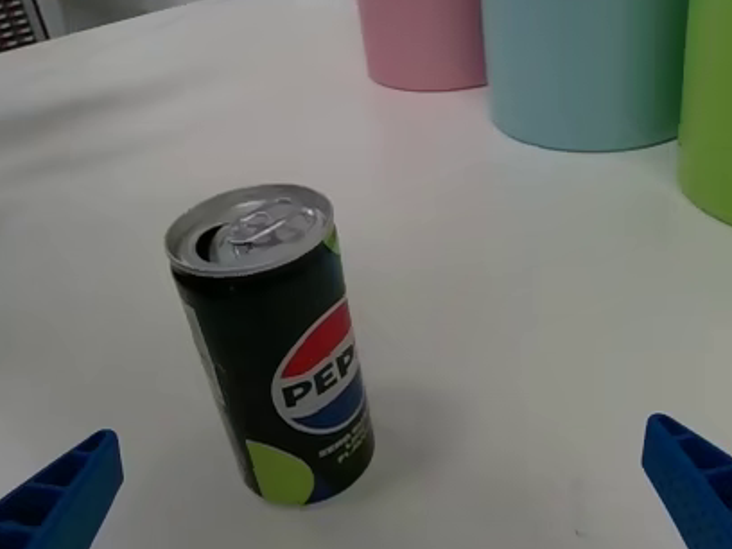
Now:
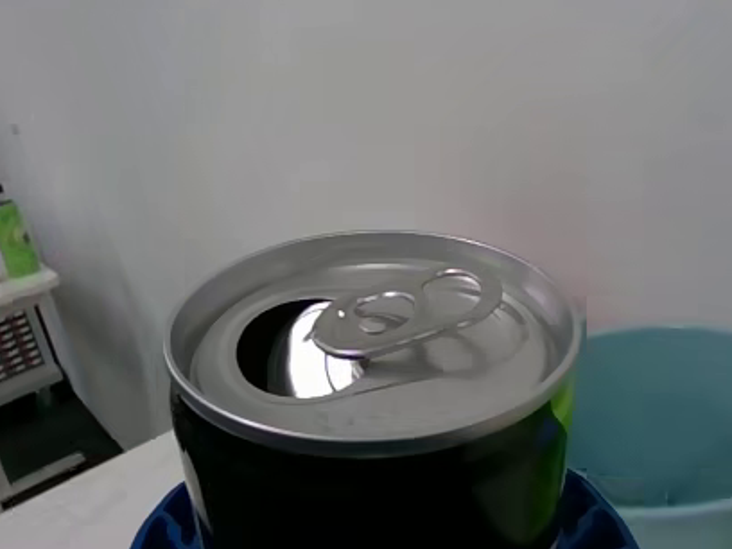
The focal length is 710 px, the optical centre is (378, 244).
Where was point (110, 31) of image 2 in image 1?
out of view
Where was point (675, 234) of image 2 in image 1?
out of view
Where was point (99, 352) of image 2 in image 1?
[101, 23]
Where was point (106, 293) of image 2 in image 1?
out of view
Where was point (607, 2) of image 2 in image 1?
out of view
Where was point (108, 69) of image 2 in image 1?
out of view
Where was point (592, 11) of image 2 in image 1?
out of view
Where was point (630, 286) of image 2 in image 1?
out of view
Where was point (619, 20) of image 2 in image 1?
out of view
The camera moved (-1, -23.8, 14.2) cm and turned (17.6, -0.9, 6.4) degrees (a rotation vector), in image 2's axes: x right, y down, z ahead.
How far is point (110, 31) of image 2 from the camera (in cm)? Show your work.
Match in image 1: out of view, so can't triangulate
Depth: about 106.6 cm
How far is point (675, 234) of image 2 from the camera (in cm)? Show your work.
Match in image 1: out of view, so can't triangulate
Depth: about 39.5 cm
